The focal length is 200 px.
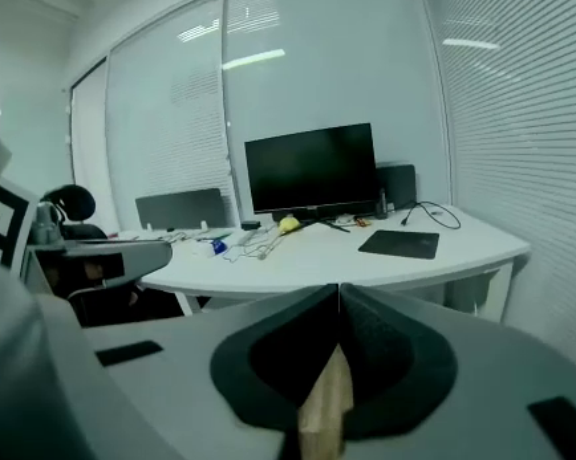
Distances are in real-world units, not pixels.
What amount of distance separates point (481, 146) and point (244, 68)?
131.4cm

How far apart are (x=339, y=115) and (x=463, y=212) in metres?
0.81

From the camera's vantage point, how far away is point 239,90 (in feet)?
3.28

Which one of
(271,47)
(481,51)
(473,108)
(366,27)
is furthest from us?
(271,47)

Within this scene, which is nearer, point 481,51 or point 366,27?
point 481,51

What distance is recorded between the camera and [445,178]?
0.84 meters

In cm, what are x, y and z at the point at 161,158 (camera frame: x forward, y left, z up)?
(129.1, 90.3, 45.3)

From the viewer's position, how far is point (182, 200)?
1.26m

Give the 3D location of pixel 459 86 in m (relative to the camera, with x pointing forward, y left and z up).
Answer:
(0.555, -0.783, 0.663)

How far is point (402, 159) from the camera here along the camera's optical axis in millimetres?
883

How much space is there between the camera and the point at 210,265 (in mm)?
761

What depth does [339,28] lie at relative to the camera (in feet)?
2.39

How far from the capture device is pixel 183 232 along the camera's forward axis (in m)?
1.25

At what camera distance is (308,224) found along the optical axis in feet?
3.26

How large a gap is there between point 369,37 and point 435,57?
1.296 feet

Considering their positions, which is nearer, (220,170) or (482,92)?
(482,92)

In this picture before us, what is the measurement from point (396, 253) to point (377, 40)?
1.11m

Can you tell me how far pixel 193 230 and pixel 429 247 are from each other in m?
1.28

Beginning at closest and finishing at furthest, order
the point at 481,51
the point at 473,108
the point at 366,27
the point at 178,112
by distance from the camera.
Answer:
1. the point at 481,51
2. the point at 473,108
3. the point at 366,27
4. the point at 178,112

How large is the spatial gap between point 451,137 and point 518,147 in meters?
0.47

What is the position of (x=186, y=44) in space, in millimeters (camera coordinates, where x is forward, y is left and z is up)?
(998, 786, 1188)

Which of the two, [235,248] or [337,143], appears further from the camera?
[235,248]

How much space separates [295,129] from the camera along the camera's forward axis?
98.6 centimetres
